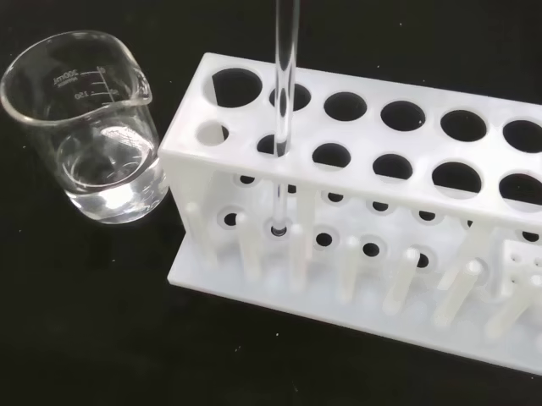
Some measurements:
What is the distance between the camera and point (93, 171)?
Somewhere near 11.5 inches.
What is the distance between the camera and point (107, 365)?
Somewhere near 11.1 inches.
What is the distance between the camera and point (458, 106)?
Somewhere near 9.9 inches.
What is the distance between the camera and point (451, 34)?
Somewhere near 16.2 inches.
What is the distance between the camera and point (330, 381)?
Somewhere near 10.7 inches.
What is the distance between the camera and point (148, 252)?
Somewhere near 12.5 inches.
